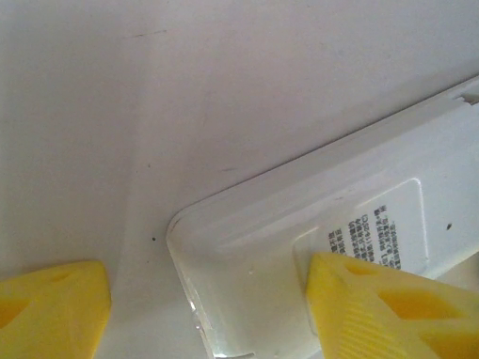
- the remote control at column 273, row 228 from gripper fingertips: 0.022 meters
